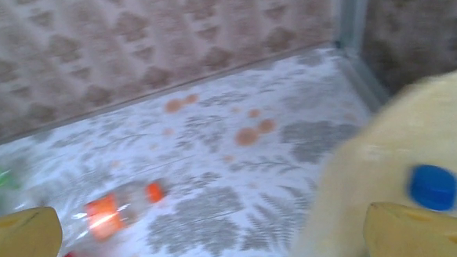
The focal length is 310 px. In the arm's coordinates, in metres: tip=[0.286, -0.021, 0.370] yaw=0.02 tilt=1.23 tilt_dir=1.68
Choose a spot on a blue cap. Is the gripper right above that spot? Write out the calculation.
Blue cap: pixel (432, 186)
Where the gripper would land: below the image
Error right in the image ≈ 0.122 m
Error up in the image ≈ 0.061 m
Image right, in the arm's axes = (cos(yaw), sin(yaw)) = (cos(0.02), sin(0.02)) = (1.000, 0.020)
Image up, in the arm's axes = (-sin(yaw), cos(yaw)) = (-0.020, 1.000)
Move = error right · image right + error up · image up = 0.122 · (1.000, 0.020) + 0.061 · (-0.020, 1.000) = (0.121, 0.063) m
Target = tip + move = (0.286, -0.021) + (0.121, 0.063) = (0.407, 0.042) m
Distance to move = √(0.121² + 0.063²) = 0.136 m
Lined up (within 0.02 m)? 0.136 ≥ 0.02, so no
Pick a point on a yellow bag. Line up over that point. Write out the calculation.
Yellow bag: pixel (363, 181)
Where the gripper would land: below the image
Error right in the image ≈ 0.066 m
Error up in the image ≈ 0.044 m
Image right, in the arm's axes = (cos(yaw), sin(yaw)) = (cos(0.02), sin(0.02)) = (1.000, 0.020)
Image up, in the arm's axes = (-sin(yaw), cos(yaw)) = (-0.020, 1.000)
Move = error right · image right + error up · image up = 0.066 · (1.000, 0.020) + 0.044 · (-0.020, 1.000) = (0.065, 0.045) m
Target = tip + move = (0.286, -0.021) + (0.065, 0.045) = (0.351, 0.024) m
Distance to move = √(0.065² + 0.045²) = 0.079 m
Lined up before the move (within 0.02 m)? 0.079 ≥ 0.02, so no
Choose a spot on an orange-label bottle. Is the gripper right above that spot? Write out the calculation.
Orange-label bottle: pixel (112, 212)
Where the gripper would land: below the image
Error right in the image ≈ -0.228 m
Error up in the image ≈ 0.168 m
Image right, in the arm's axes = (cos(yaw), sin(yaw)) = (cos(0.02), sin(0.02)) = (1.000, 0.020)
Image up, in the arm's axes = (-sin(yaw), cos(yaw)) = (-0.020, 1.000)
Move = error right · image right + error up · image up = -0.228 · (1.000, 0.020) + 0.168 · (-0.020, 1.000) = (-0.231, 0.163) m
Target = tip + move = (0.286, -0.021) + (-0.231, 0.163) = (0.055, 0.142) m
Distance to move = √((-0.231)² + 0.163²) = 0.283 m
Lined up (within 0.02 m)? 0.283 ≥ 0.02, so no
